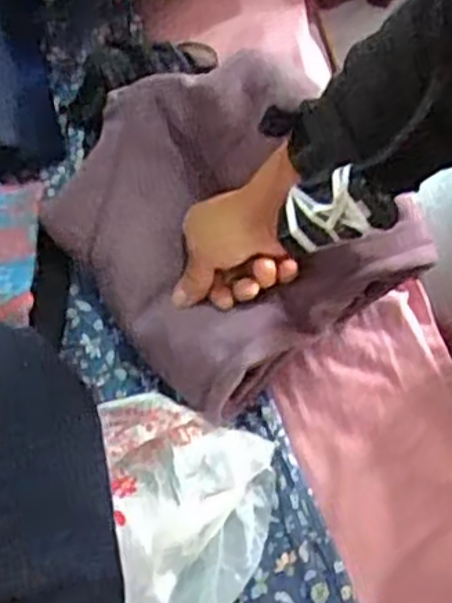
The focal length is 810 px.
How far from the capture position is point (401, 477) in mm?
578

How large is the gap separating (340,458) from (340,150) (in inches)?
9.29

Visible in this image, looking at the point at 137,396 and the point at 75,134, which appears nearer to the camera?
the point at 137,396

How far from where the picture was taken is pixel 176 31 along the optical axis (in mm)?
718

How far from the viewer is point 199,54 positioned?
66.6cm

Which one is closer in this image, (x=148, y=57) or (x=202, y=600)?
(x=202, y=600)

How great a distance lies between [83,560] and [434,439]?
268 millimetres

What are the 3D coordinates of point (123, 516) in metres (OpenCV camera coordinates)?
(-0.070, 0.149, 0.578)

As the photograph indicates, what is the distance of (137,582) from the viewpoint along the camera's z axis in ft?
1.851

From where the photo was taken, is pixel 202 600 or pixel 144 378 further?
pixel 144 378

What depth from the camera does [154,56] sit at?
644 mm

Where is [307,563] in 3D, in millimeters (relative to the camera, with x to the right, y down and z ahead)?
(57, 181, 563)

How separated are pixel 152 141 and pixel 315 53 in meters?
0.206

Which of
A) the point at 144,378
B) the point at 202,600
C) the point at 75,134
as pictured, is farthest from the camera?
the point at 75,134

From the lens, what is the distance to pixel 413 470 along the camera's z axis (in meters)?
0.581

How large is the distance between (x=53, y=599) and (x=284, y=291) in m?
0.251

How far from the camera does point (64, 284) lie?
2.131ft

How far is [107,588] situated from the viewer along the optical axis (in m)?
0.463

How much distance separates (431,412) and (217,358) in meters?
0.169

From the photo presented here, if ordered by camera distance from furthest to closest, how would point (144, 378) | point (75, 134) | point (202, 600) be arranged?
1. point (75, 134)
2. point (144, 378)
3. point (202, 600)

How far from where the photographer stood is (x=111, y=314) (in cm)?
64.4

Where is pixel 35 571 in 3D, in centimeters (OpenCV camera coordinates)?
(-10.1, 14.5, 45.2)

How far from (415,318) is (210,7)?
33.1cm
